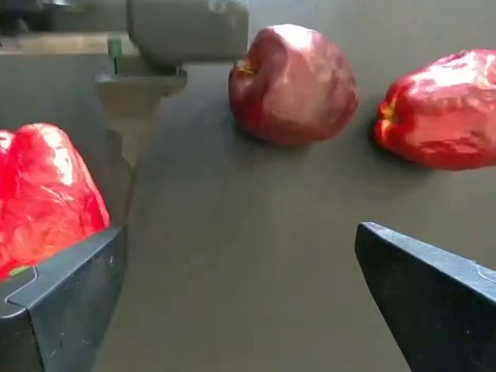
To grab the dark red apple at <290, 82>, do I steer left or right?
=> right
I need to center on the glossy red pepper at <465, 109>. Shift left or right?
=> right
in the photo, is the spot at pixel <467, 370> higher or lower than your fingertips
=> lower
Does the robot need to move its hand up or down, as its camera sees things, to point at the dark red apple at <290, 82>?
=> up
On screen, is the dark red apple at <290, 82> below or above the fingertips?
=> above
